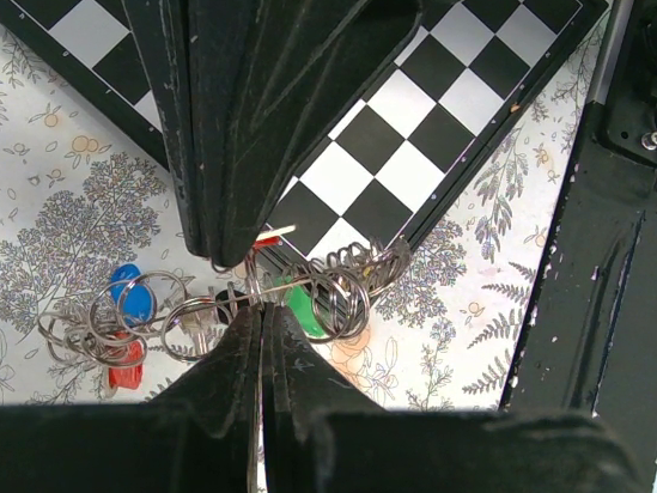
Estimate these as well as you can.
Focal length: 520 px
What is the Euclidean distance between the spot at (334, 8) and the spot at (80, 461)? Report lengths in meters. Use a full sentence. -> The straight-line distance between the spot at (334, 8) and the spot at (80, 461) is 0.10 meters.
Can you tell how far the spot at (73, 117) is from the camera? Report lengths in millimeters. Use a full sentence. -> Relative to the camera, the spot at (73, 117) sits at a depth of 318 millimeters.
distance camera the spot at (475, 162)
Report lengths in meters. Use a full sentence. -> The spot at (475, 162) has a depth from the camera of 0.36 meters.
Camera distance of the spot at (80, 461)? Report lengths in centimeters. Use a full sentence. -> The spot at (80, 461) appears at a camera distance of 3 centimeters.
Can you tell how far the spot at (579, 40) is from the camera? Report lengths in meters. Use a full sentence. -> The camera is separated from the spot at (579, 40) by 0.40 meters.
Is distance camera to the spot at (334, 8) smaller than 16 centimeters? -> Yep.
